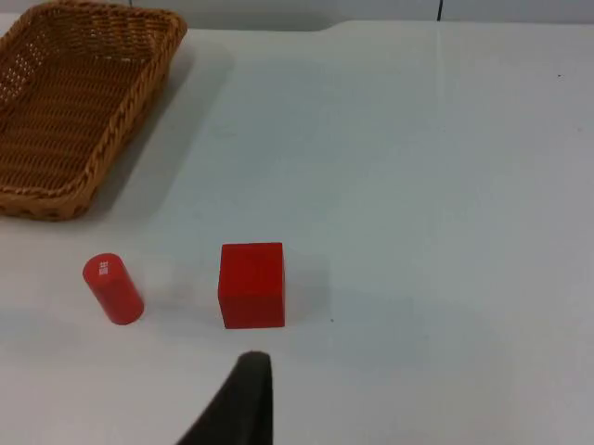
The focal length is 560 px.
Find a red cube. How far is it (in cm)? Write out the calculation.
Position in the image: (251, 284)
Endpoints: (251, 243), (251, 328)
Size in pixels = 328 - 243 = 85 px
Real size ≈ 6.7 cm
Distance from the camera = focal length * real size / size in pixels = 560 * 6.7 / 85 = 44.1 cm
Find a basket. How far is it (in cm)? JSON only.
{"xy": [56, 199], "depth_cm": 48.1}
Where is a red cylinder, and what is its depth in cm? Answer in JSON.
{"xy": [113, 290], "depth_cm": 41.2}
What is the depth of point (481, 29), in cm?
69.8
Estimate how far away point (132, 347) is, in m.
0.436
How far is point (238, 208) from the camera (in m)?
0.524
